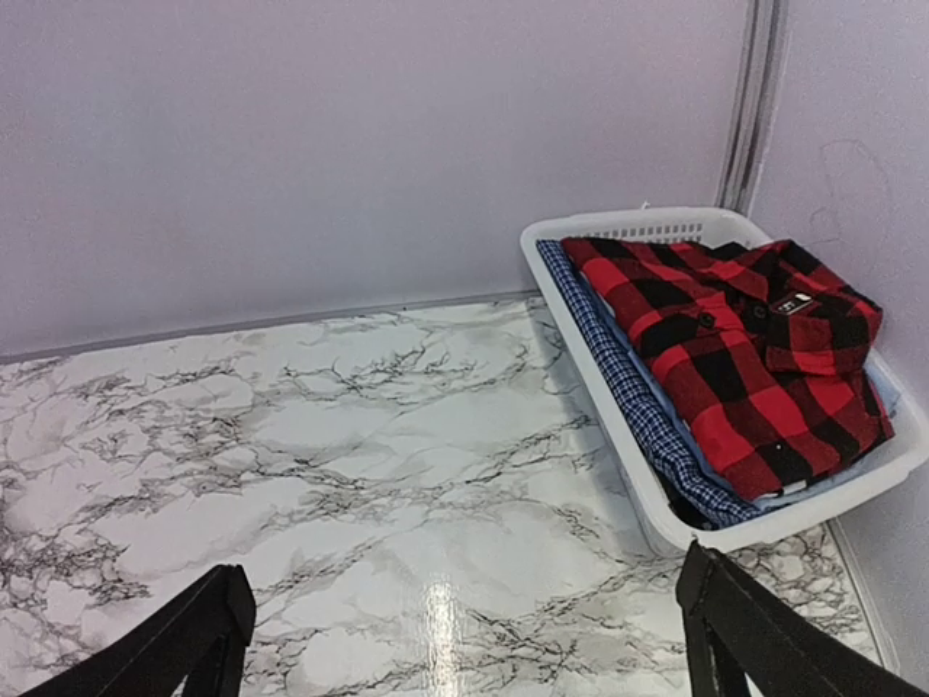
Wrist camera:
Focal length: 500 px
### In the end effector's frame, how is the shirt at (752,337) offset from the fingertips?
Shift 0.234 meters to the right, 0.057 meters down and 0.247 meters forward.

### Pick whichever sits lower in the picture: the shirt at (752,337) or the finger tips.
The finger tips are lower in the picture.

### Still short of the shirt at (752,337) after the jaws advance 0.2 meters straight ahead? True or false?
True

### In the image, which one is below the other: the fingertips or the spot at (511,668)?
The spot at (511,668) appears below the fingertips in the image.

